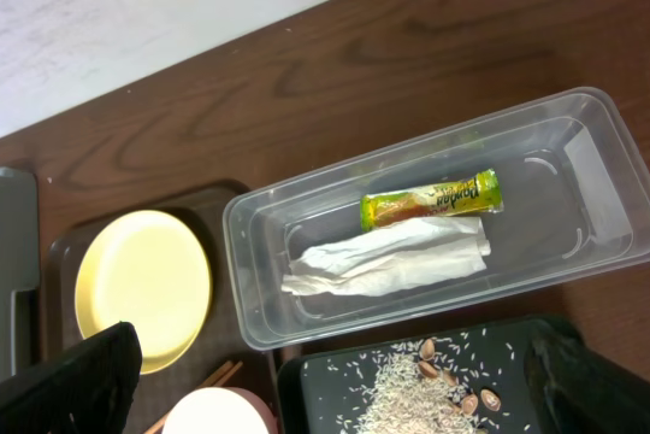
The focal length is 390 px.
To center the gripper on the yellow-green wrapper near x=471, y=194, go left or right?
Right.
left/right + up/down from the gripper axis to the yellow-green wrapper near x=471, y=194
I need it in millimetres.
Right: 132 millimetres; down: 62 millimetres.
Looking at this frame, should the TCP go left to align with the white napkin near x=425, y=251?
Nope.
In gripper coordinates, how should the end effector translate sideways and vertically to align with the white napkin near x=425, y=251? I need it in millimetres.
Right: 88 millimetres; down: 107 millimetres.
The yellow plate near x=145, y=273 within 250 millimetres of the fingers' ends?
Nope.
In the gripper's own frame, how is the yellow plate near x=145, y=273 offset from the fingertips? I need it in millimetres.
Left: 224 millimetres; down: 189 millimetres; forward: 328 millimetres.
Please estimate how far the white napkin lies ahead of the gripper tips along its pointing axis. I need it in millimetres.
Around 241 millimetres.
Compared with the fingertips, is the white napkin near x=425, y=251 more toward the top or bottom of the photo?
Top.
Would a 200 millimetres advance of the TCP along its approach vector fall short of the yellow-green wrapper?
Yep.
